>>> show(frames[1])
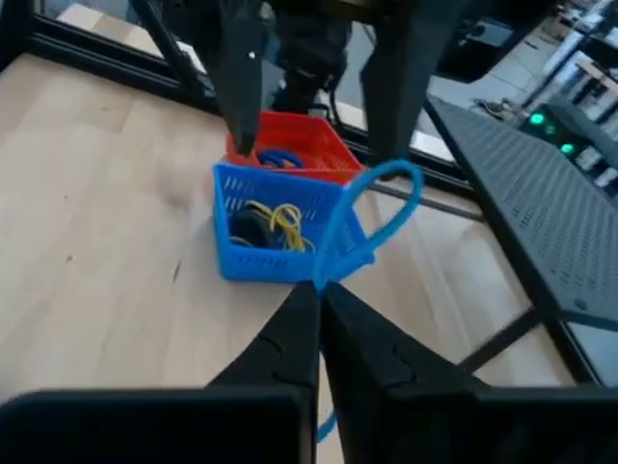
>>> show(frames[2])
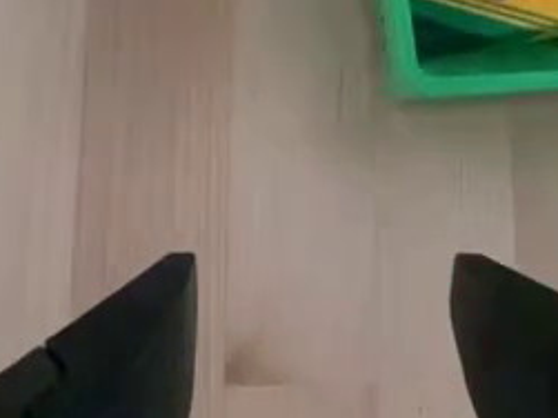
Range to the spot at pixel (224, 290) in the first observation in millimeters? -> 381 mm from the camera.
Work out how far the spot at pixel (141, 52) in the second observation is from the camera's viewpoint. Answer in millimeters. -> Looks like 228 mm.
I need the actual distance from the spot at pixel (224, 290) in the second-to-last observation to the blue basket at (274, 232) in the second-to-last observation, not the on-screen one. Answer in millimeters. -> I'd say 79 mm.
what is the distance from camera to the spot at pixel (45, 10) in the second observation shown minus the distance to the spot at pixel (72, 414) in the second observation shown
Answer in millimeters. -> Roughly 164 mm.
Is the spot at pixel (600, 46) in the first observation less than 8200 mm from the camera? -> yes
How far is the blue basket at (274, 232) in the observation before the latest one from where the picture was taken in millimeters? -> That's 420 mm.
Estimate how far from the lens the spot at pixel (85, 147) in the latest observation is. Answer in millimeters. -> Estimated at 222 mm.
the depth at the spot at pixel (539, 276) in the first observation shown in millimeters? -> Somewhere near 328 mm.
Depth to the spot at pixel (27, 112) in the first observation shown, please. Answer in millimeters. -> Roughly 426 mm from the viewpoint.
